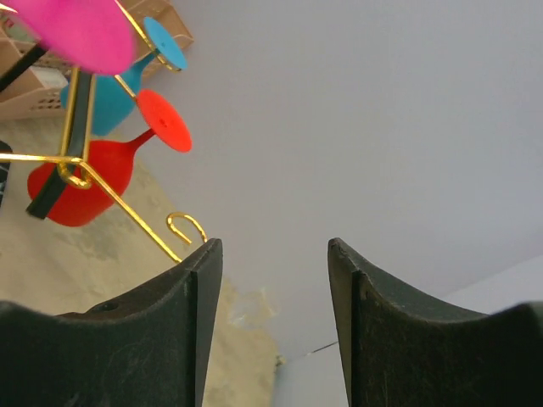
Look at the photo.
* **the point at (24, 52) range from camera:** 55 cm
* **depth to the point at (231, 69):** 73 cm
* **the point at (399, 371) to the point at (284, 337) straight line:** 93 cm
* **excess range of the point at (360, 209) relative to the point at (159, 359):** 73 cm
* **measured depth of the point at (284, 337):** 94 cm
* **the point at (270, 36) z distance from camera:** 70 cm
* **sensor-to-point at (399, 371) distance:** 6 cm
